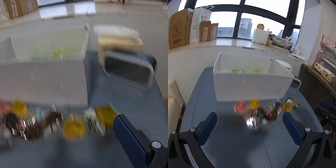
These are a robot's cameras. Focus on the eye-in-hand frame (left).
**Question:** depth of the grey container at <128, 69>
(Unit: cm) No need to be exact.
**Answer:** 32 centimetres.

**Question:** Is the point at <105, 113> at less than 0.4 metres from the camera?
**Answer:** Yes.

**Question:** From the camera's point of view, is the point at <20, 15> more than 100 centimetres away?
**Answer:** No.

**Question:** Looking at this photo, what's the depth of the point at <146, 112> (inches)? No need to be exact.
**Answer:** 10 inches.

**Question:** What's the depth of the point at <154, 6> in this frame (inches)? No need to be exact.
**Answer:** 25 inches.

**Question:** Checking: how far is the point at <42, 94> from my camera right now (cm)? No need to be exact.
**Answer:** 28 centimetres.

